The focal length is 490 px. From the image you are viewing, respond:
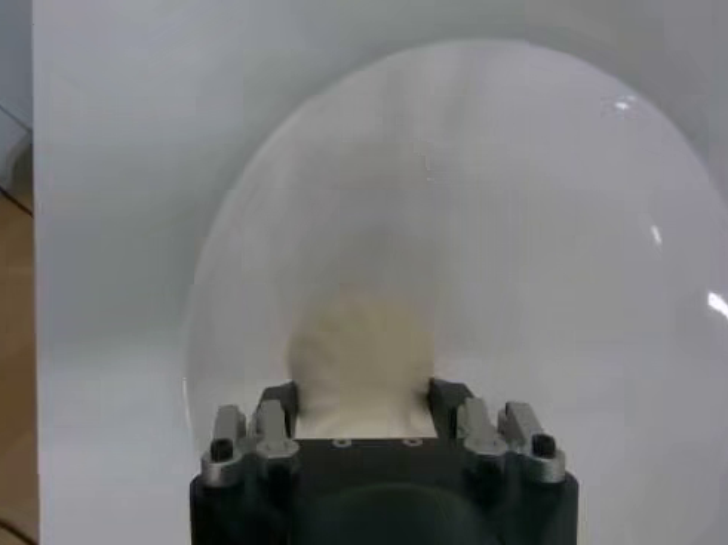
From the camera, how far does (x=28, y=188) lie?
76.7cm

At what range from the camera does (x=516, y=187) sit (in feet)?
0.880

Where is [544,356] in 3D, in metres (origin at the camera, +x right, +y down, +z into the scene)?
(0.102, 0.048, 0.280)

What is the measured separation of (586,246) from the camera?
28.0 cm

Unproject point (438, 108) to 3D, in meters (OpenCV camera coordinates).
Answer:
(0.037, -0.082, 0.247)

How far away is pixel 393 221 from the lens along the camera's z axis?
25.5cm

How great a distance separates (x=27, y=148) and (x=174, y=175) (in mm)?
632

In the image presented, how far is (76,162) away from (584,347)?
0.940ft

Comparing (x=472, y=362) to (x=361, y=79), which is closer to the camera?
(x=361, y=79)

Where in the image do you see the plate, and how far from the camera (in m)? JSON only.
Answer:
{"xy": [577, 222], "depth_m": 0.278}

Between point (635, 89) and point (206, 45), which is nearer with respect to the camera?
point (206, 45)

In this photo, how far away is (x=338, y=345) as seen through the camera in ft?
0.774

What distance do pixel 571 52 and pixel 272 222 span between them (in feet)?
0.638

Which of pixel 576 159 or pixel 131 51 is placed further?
pixel 576 159

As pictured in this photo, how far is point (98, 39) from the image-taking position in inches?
8.90

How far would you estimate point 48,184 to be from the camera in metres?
0.224

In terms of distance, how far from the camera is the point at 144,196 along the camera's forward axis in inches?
9.20

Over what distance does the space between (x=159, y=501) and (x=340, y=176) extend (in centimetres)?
18.8
